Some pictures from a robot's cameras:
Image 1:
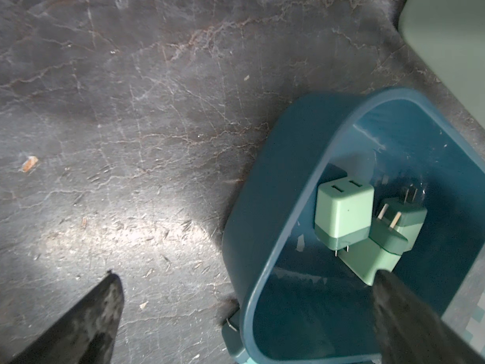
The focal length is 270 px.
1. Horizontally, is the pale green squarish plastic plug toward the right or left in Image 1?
Right.
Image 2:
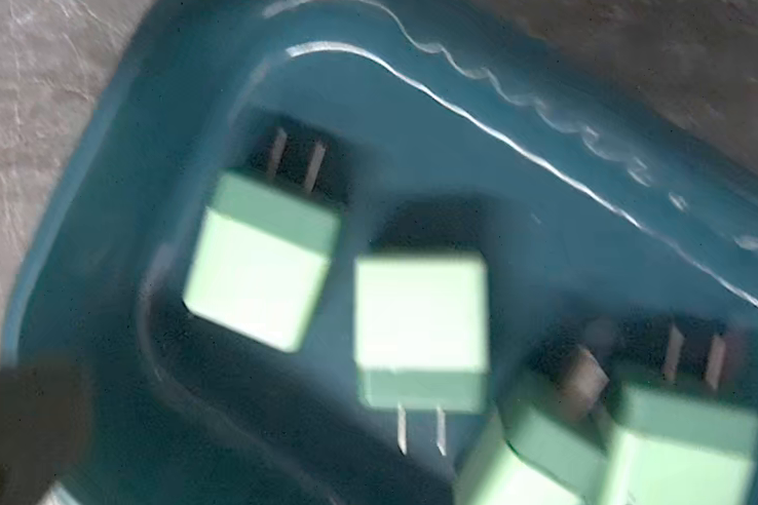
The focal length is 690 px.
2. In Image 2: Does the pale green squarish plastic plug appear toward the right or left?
Left.
